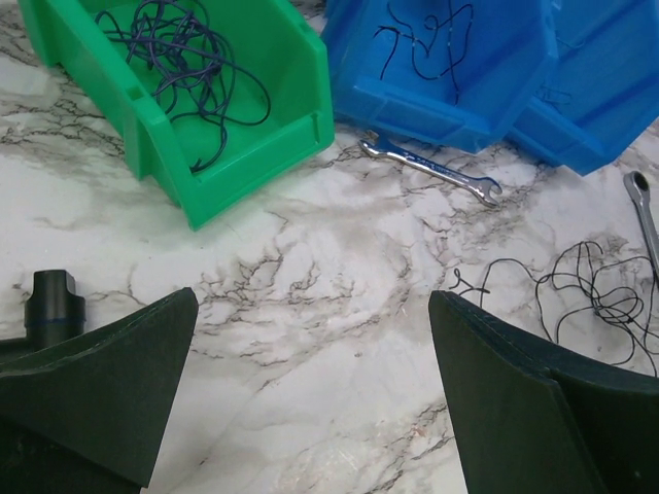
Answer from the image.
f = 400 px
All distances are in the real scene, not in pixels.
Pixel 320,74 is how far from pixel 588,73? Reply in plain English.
Measured point to point, pixel 588,73 and pixel 320,74 are 36.9 centimetres apart.

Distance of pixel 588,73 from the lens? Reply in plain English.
From where the picture was taken, pixel 588,73 is about 44.9 centimetres away.

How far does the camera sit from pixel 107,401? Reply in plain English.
Pixel 107,401 has a depth from the camera of 8.9 centimetres.

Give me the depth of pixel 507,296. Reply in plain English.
From the lens, pixel 507,296 is about 34.9 centimetres away.

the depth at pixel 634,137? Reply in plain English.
By my estimate, pixel 634,137 is 37.6 centimetres from the camera.

